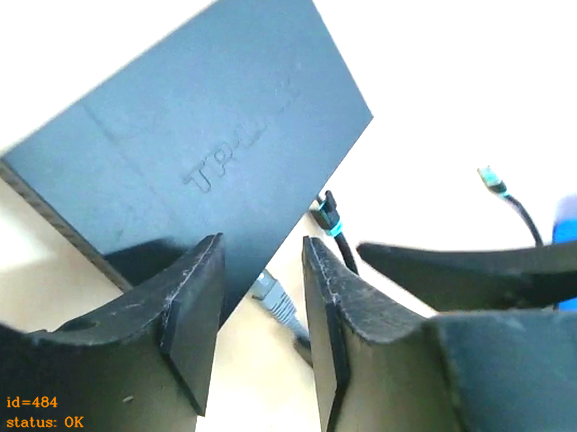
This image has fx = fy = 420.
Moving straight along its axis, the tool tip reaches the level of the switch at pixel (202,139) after 3.9 cm.
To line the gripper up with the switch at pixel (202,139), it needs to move 2.4 cm left.
